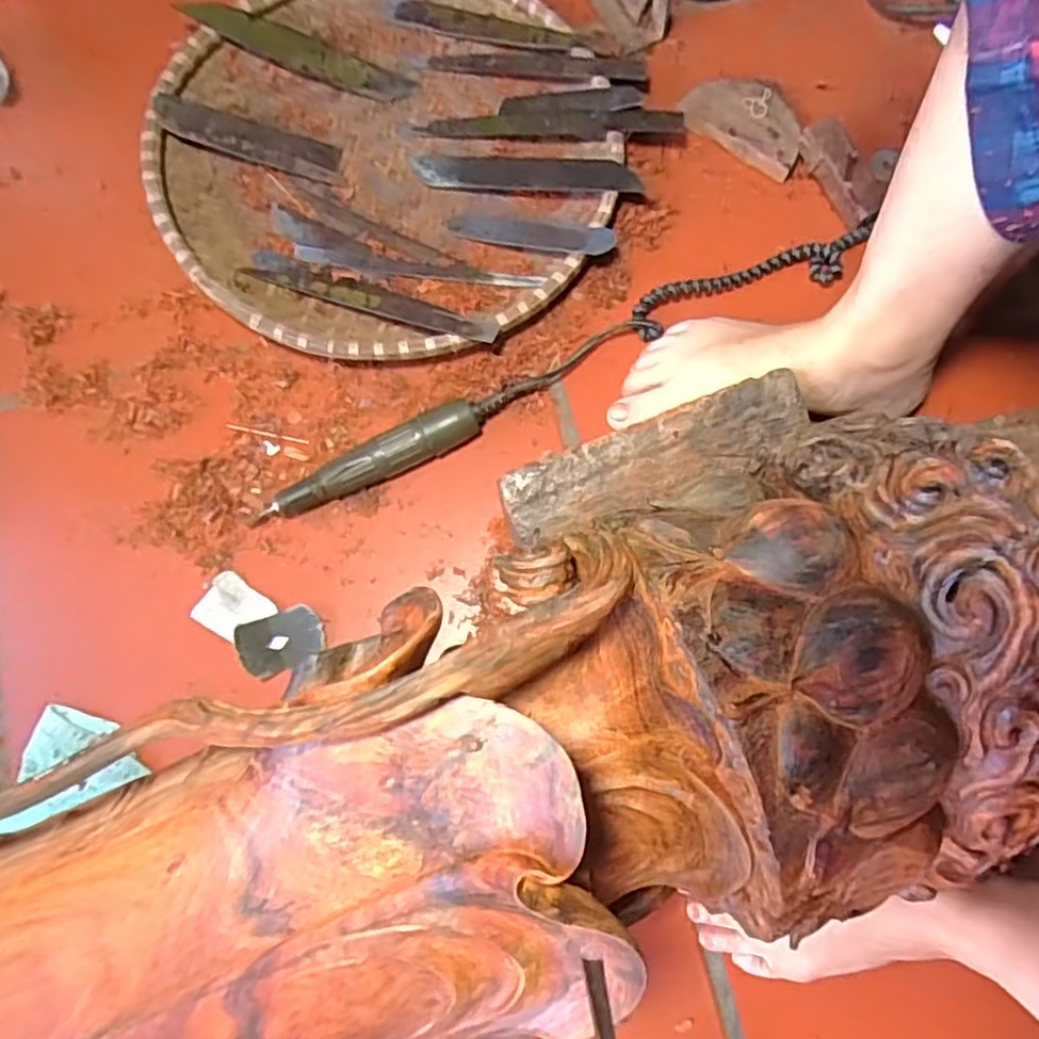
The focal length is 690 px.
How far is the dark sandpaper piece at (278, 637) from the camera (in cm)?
45.4
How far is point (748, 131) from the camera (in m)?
0.526
